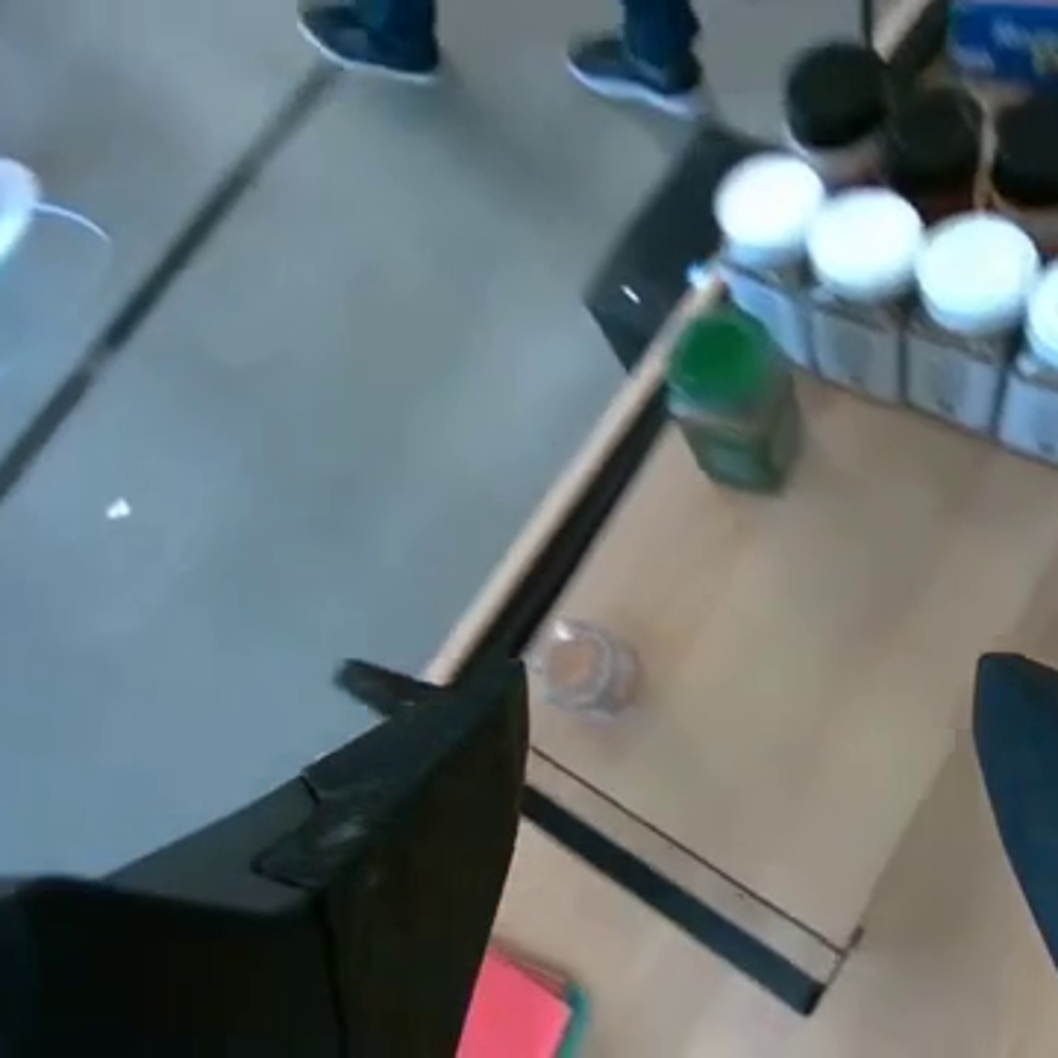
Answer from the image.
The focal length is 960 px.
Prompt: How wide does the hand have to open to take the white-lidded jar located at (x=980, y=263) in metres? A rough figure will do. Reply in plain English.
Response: It's about 0.04 metres across.

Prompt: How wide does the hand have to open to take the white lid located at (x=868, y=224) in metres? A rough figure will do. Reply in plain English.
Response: It's about 0.04 metres across.

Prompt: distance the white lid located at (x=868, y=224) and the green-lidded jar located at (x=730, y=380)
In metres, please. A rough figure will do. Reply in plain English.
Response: Around 0.08 metres.

